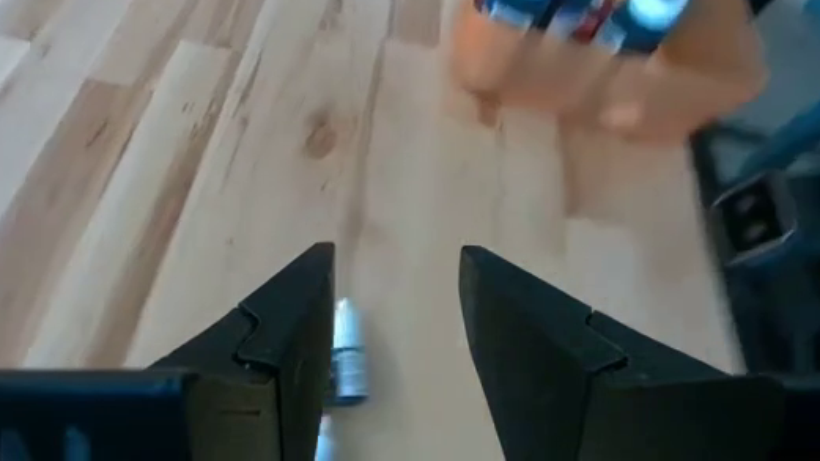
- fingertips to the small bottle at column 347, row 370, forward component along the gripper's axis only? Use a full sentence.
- The fingertips would draw level with the small bottle at column 347, row 370 after a forward move of 9.1 centimetres.
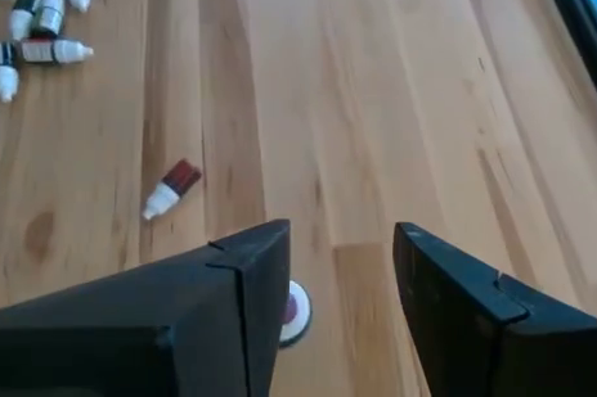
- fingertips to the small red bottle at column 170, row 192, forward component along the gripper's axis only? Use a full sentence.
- The fingertips would draw level with the small red bottle at column 170, row 192 after a forward move of 16.2 centimetres.
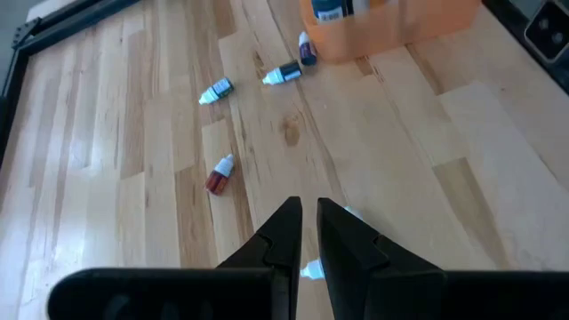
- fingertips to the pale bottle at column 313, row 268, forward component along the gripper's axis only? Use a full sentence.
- The fingertips would draw level with the pale bottle at column 313, row 268 after a forward move of 10.4 centimetres.
